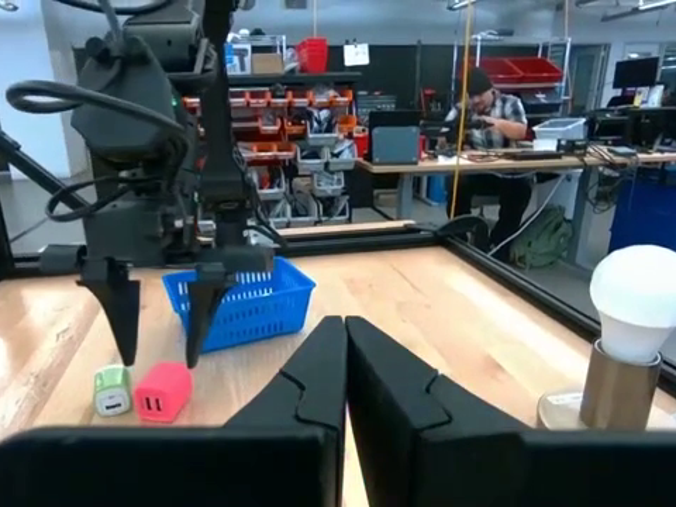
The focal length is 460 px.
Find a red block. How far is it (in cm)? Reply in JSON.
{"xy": [162, 392], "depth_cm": 36.5}
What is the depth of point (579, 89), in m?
4.078
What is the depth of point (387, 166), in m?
2.212
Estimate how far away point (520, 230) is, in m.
2.717
